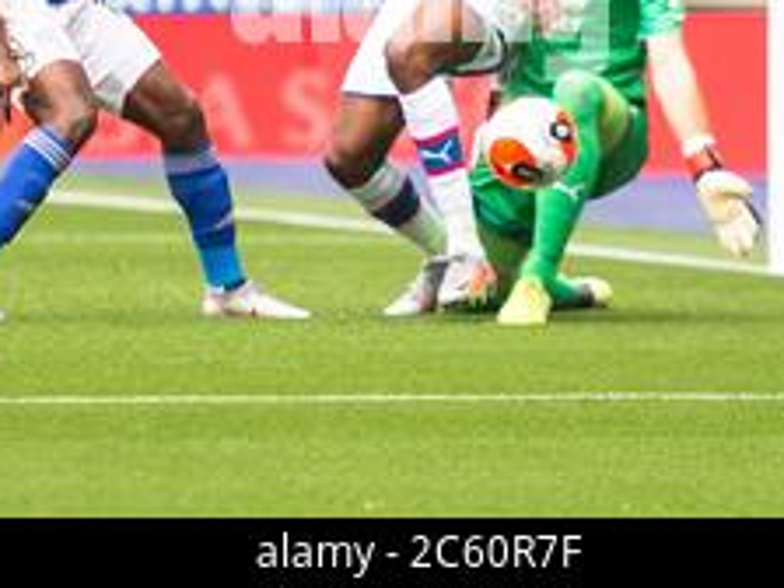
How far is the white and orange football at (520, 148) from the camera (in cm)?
1167.2
